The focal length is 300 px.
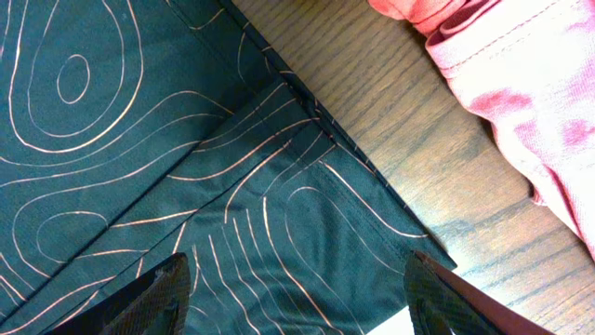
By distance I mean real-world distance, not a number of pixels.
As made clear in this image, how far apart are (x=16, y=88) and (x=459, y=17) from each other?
0.215 metres

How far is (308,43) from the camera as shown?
148 millimetres

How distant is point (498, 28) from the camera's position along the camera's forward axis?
0.119 m

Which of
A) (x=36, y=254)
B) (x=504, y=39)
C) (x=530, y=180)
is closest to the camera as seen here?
(x=504, y=39)

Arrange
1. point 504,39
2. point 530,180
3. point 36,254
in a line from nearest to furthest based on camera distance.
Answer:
point 504,39, point 530,180, point 36,254

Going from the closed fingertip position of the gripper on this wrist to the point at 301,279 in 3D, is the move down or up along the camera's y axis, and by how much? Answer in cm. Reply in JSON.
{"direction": "down", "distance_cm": 2.9}

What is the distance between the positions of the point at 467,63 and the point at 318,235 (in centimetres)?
10.8

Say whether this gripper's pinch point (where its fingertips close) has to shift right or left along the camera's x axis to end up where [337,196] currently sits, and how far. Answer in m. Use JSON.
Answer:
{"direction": "right", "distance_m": 0.023}

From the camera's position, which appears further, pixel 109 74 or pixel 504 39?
pixel 109 74

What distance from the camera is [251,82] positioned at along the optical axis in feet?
0.498

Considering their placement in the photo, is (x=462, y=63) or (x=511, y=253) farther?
(x=511, y=253)

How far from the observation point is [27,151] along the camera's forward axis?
0.160 meters

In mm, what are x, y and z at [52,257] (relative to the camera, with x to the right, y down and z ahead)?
(-138, 52, 170)

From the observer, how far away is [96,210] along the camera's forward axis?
16.5cm

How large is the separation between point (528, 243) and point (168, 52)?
0.215 metres

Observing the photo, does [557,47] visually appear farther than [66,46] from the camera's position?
No

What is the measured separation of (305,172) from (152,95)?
8.8 cm

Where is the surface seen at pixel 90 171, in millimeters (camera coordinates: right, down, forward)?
(-110, 3, 161)

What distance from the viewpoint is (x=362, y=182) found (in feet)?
0.521

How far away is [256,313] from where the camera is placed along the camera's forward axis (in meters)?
0.173

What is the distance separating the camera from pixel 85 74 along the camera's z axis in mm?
153

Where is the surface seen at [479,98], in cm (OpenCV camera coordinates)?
(8.5, -3.1, 13.7)

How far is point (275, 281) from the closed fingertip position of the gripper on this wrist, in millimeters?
81

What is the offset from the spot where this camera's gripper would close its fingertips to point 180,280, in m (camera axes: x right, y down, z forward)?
(-0.033, -0.001, -0.006)

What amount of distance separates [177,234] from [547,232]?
202mm

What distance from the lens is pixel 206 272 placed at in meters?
0.170

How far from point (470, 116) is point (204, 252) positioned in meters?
0.158
